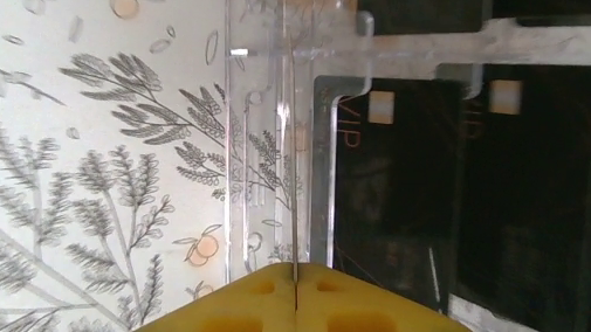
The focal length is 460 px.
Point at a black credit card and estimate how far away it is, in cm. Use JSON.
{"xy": [531, 194], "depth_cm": 14.5}
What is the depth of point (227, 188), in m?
0.187
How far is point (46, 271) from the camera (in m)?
0.161
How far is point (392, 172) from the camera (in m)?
0.157
